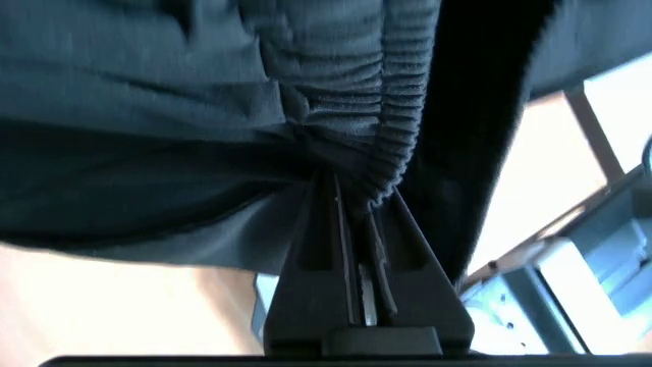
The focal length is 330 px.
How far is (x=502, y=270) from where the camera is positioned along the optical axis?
38.5 cm

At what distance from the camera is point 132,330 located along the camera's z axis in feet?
3.513

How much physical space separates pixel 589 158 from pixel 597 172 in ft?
0.237

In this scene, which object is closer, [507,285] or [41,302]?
[507,285]

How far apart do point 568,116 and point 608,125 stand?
0.140 m

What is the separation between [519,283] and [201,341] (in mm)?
1054

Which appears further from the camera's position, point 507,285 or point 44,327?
point 44,327

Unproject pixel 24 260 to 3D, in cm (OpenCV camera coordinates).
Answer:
(-92.0, 23.5, 101.5)

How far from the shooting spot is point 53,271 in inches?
40.64

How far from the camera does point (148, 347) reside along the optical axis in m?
1.070

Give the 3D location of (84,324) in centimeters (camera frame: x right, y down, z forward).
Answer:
(-75.9, 44.6, 104.4)

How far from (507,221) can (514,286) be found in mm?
1114

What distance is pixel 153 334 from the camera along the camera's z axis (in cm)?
108.2

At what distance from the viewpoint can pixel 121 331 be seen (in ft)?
3.494

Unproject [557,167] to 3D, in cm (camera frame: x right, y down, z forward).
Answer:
(99.9, -7.1, 139.7)

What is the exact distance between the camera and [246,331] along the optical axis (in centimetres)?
113.7

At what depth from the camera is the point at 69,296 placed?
103.9 centimetres

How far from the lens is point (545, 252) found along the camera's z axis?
1.207 ft

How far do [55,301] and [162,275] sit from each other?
0.319 m

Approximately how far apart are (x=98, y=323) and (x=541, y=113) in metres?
1.834
